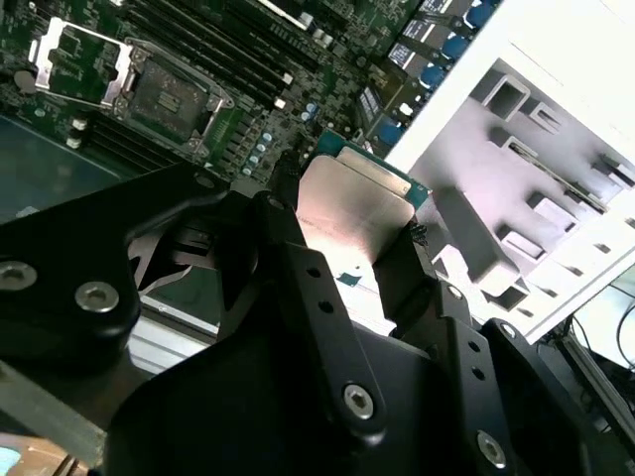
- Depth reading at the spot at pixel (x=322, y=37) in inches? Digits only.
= 10.9
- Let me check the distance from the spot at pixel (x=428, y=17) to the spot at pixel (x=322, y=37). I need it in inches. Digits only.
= 3.0
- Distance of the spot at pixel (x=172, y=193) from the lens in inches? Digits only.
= 3.8
